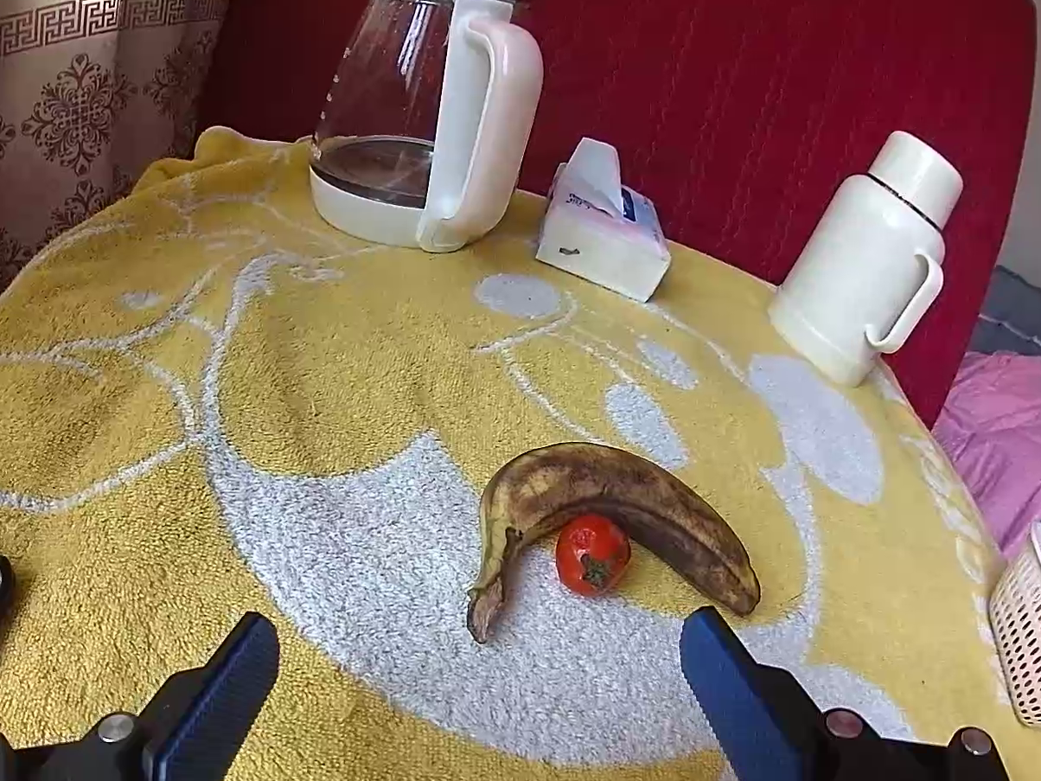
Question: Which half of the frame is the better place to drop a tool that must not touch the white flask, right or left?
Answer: Left

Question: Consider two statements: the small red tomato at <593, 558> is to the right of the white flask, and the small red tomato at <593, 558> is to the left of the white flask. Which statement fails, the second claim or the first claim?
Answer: The first claim

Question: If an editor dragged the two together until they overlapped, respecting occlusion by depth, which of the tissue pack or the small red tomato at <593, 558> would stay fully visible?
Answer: The small red tomato

